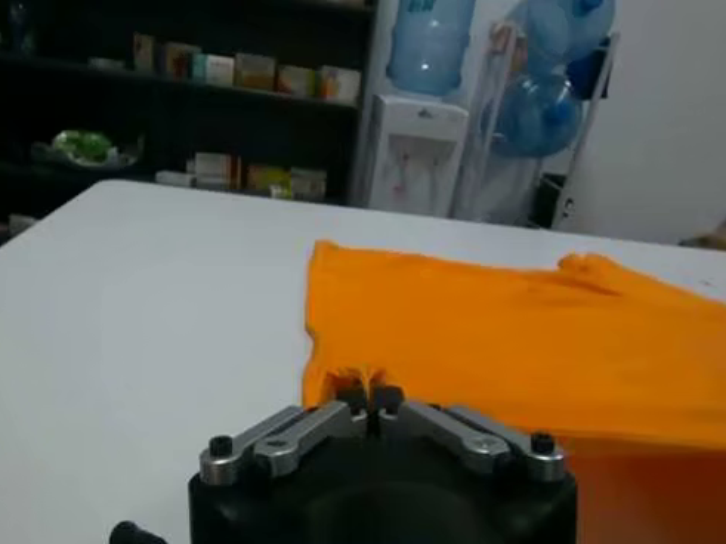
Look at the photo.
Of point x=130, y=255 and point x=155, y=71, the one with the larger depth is point x=155, y=71.
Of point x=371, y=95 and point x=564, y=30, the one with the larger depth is point x=371, y=95.
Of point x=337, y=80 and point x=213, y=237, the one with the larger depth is point x=337, y=80.
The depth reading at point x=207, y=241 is 55 cm.
